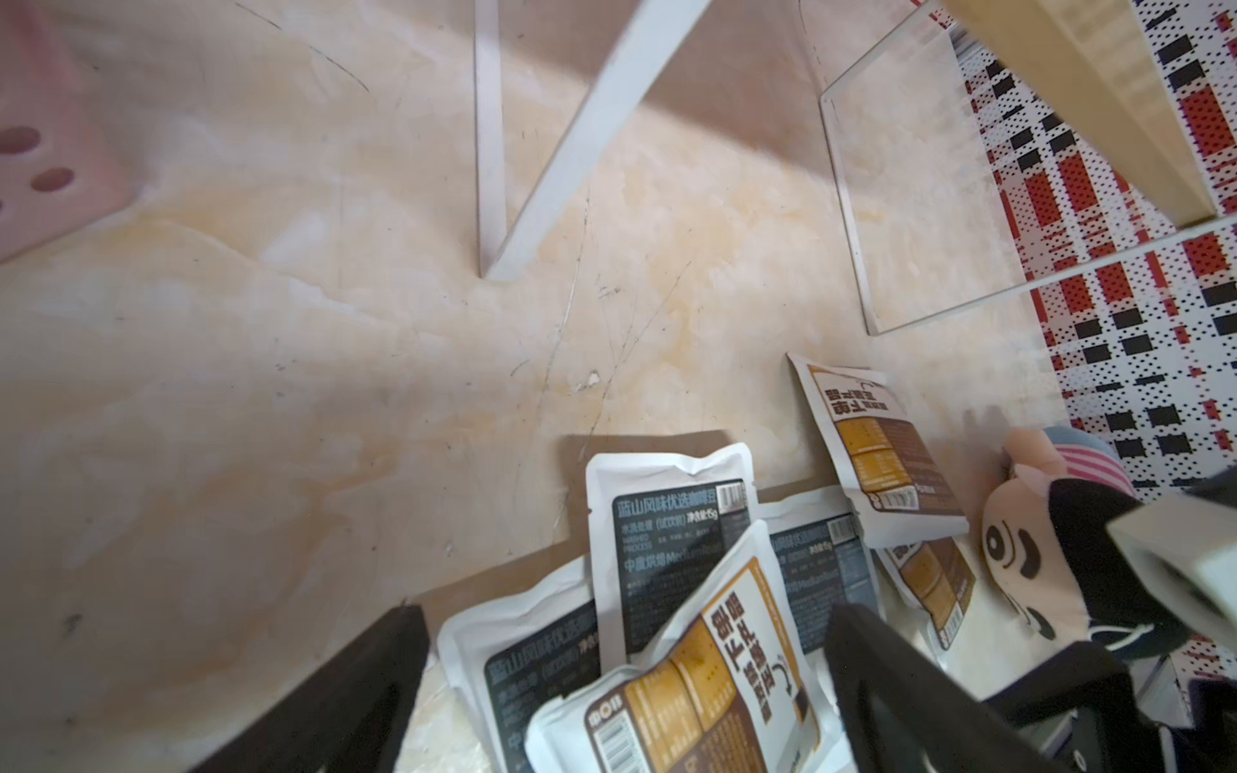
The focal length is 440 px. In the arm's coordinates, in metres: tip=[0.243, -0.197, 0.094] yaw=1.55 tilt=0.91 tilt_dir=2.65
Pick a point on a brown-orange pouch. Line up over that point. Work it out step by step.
Brown-orange pouch: at (703, 668)
Where the gripper would land: (509, 586)
Offset right in the image ≈ 0.063 m
Offset up in the image ≈ -0.026 m
Image right, in the arm's axes = (cos(yaw), sin(yaw)) = (cos(1.55), sin(1.55)) = (0.021, 1.000)
Image up, in the arm's axes = (-sin(yaw), cos(yaw)) = (-1.000, 0.021)
Move = offset right × image right + offset up × image up = 0.063 × (0.021, 1.000) + (-0.026) × (-1.000, 0.021) = (0.027, 0.062) m
New position = tip + move = (0.243, -0.197) + (0.027, 0.062) = (0.270, -0.135) m
Length of the move = √(0.027² + 0.062²) = 0.068 m
Already lined up (within 0.02 m)? 0.068 ≥ 0.02, so no
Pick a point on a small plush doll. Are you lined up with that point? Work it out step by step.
Small plush doll: at (1031, 535)
Where the gripper would land: (509, 586)
Offset right in the image ≈ 0.343 m
Offset up in the image ≈ 0.014 m
Image right, in the arm's axes = (cos(yaw), sin(yaw)) = (cos(1.55), sin(1.55)) = (0.021, 1.000)
Image up, in the arm's axes = (-sin(yaw), cos(yaw)) = (-1.000, 0.021)
Move = offset right × image right + offset up × image up = 0.343 × (0.021, 1.000) + 0.014 × (-1.000, 0.021) = (-0.007, 0.343) m
New position = tip + move = (0.243, -0.197) + (-0.007, 0.343) = (0.236, 0.146) m
Length of the move = √((-0.007)² + 0.343²) = 0.343 m
Lined up (within 0.02 m)? 0.343 ≥ 0.02, so no
